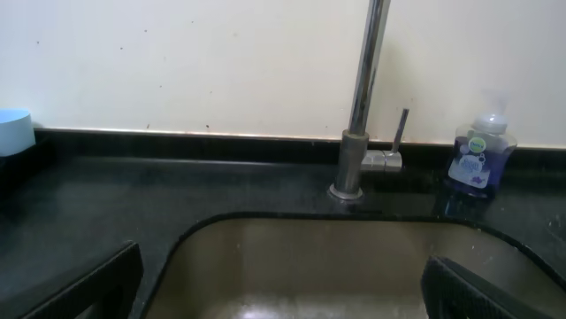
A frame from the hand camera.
(1) If you rotated the image a full 360 degrees, which side of the faucet @ (x=359, y=115) would the soap bottle @ (x=482, y=155) be on, right or left?
Solution: Right
(2) Viewed from the camera, which direction does the faucet @ (x=359, y=115) move if it trades places with the soap bottle @ (x=482, y=155): left or right?
Solution: Right
